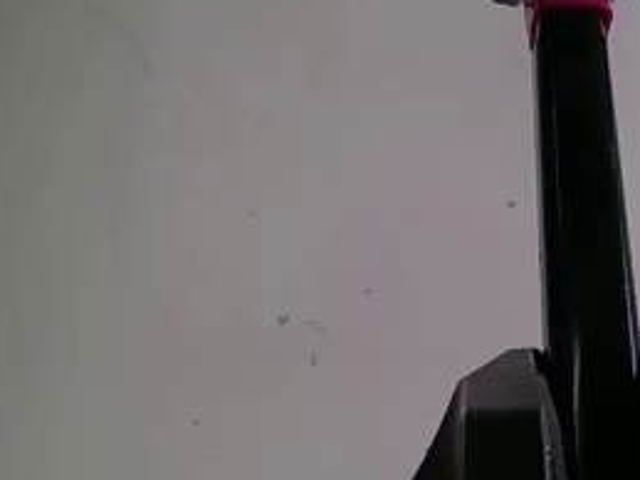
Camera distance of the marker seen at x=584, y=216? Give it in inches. 3.7
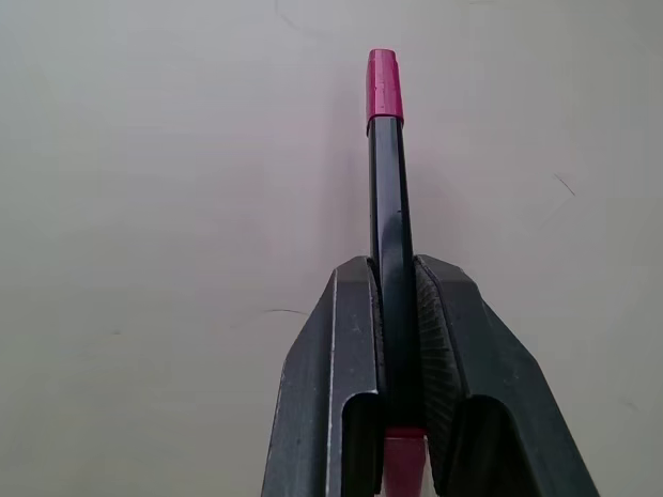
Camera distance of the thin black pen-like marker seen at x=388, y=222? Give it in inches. 3.8
